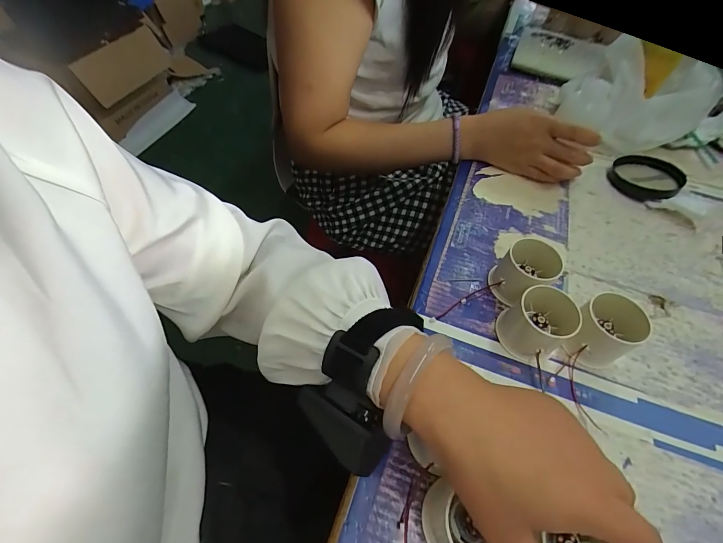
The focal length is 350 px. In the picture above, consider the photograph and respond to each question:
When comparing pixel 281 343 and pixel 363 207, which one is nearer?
pixel 281 343

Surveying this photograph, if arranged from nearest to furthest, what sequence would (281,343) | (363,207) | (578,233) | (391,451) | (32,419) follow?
(32,419), (281,343), (391,451), (578,233), (363,207)

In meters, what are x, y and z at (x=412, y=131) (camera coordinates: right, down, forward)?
(0.066, -0.182, 0.450)

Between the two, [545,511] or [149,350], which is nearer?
[545,511]

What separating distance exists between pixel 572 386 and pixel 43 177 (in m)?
0.394

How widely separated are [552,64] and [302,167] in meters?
0.522

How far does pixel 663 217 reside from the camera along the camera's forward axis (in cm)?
44.4

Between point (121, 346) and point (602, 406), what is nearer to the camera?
point (121, 346)

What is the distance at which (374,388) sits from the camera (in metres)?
0.208

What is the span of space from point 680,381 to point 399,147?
0.399m

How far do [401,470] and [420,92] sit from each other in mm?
513

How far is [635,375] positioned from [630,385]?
0.039ft

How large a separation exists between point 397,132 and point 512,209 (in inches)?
7.00

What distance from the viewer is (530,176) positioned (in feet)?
1.554

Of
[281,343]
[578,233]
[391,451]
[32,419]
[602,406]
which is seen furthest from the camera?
[578,233]

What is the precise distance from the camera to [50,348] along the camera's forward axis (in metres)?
0.157

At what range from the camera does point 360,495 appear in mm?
255

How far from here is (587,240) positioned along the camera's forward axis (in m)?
0.416

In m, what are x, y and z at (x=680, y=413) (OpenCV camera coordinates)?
(0.276, 0.123, 0.301)

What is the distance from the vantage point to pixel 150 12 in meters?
1.660

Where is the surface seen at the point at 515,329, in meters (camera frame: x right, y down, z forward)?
(0.138, 0.052, 0.311)

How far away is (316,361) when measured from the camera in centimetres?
24.0

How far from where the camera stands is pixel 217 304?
26.2 cm
